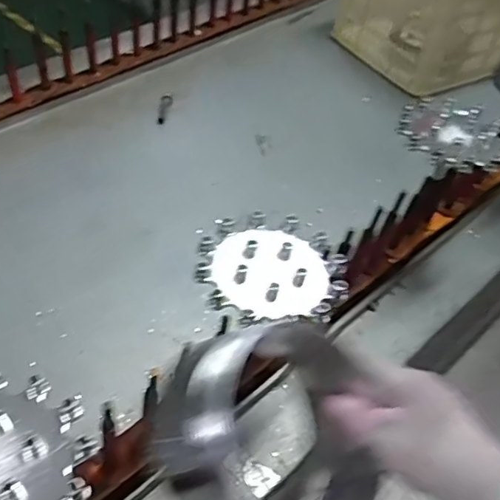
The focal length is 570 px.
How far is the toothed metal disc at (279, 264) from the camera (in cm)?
56.3
